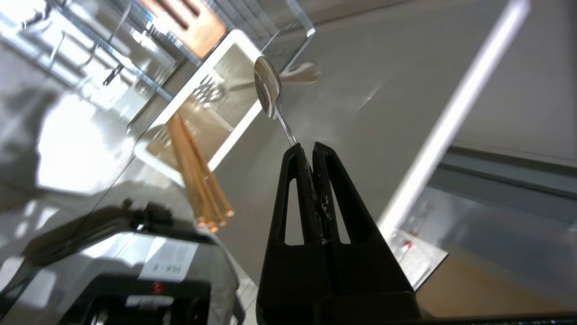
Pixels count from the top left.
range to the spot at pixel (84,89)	73.5 centimeters
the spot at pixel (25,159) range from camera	69.2 centimeters
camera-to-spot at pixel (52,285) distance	54.2 centimeters
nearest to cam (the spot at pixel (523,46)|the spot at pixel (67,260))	The spot at pixel (523,46)
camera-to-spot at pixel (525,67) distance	36.5 centimeters
